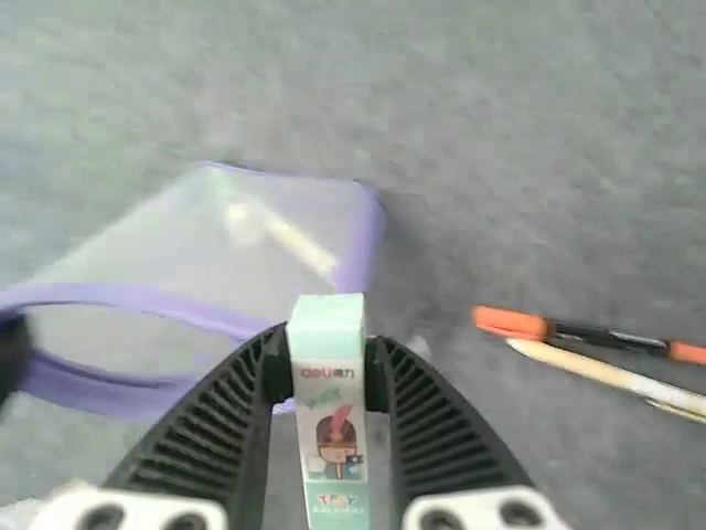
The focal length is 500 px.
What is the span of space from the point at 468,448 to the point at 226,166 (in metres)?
0.314

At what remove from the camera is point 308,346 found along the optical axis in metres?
0.118

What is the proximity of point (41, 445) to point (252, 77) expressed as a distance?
29.4cm

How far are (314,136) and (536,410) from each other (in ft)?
0.769

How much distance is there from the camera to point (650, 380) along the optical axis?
291 mm

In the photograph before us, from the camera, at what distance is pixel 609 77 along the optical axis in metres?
0.343

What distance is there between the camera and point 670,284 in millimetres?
306

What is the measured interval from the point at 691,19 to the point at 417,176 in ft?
0.728

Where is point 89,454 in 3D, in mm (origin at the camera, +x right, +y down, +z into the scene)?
(-178, 122, 324)

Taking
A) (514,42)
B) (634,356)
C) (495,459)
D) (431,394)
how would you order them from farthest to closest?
(514,42) → (634,356) → (431,394) → (495,459)

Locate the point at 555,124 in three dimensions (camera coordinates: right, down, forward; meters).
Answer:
(0.130, -0.096, 0.339)

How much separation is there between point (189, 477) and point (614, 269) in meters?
0.298

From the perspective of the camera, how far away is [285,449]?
30.9 centimetres

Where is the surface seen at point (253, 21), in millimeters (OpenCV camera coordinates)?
(-86, -188, 386)

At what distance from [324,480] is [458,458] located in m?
0.054

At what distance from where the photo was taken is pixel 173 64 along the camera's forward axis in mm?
385

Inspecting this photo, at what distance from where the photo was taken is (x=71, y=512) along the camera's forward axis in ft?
0.218

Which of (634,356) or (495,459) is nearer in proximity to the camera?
(495,459)

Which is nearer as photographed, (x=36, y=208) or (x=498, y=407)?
(x=498, y=407)

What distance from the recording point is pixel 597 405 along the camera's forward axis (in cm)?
29.5

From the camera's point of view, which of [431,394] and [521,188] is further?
[521,188]

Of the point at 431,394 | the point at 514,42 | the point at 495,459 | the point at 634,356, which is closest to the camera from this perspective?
the point at 495,459

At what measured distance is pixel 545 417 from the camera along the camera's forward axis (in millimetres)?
296
